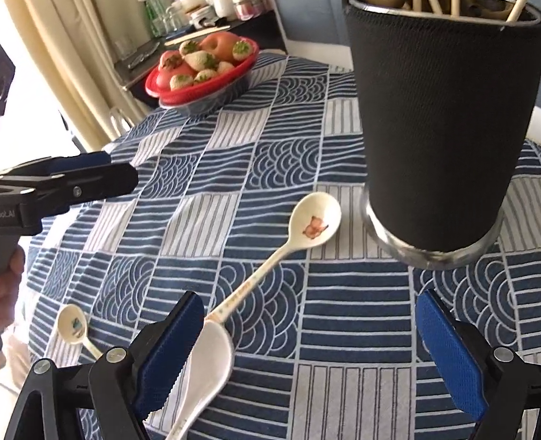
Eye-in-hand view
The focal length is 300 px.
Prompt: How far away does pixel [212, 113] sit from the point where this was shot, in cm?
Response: 41.2 centimetres

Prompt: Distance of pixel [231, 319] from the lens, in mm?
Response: 209 millimetres

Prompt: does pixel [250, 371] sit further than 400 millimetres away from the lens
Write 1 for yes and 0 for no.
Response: 0

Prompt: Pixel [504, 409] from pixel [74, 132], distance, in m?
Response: 1.295 metres

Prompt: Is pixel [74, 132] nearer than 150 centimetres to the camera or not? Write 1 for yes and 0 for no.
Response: 1

